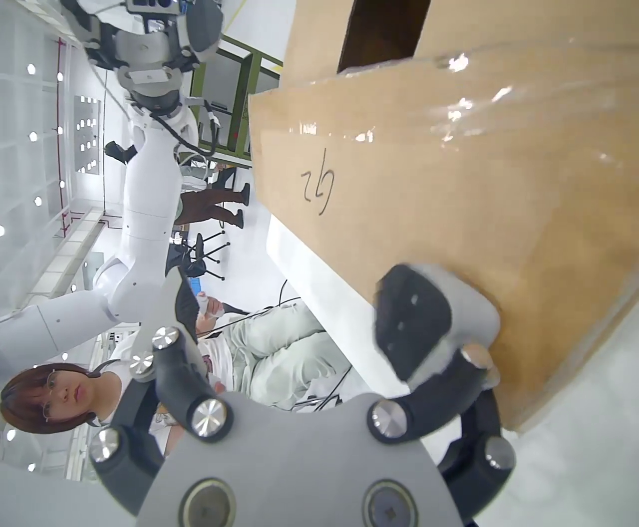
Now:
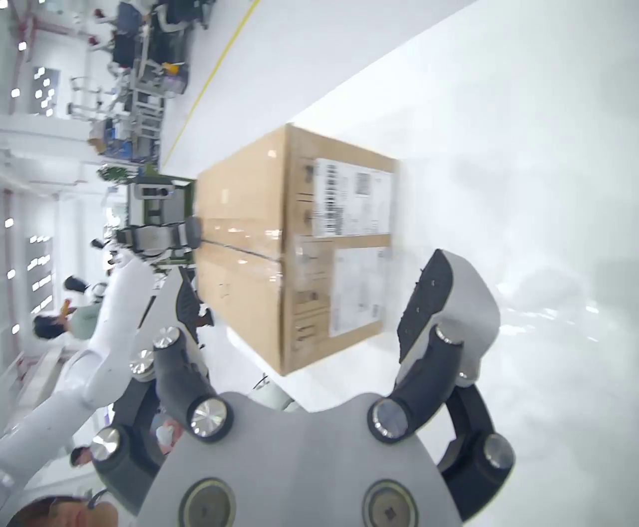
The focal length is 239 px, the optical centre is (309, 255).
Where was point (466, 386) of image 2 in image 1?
on the gripper
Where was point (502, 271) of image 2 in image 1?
out of view
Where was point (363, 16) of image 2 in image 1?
out of view
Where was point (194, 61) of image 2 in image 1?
out of view
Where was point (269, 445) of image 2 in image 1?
on the gripper
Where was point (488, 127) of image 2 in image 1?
out of view
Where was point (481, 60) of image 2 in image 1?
out of view
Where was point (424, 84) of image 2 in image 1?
out of view
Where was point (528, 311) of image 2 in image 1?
out of view
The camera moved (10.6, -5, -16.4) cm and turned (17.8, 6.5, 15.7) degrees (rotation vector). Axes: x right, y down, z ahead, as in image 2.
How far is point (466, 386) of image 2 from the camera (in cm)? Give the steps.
In image 1: it moves with the camera, so can't triangulate
Depth: about 7.5 cm
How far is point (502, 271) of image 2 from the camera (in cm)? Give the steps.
In image 1: out of view, so can't triangulate
Depth: about 21.6 cm
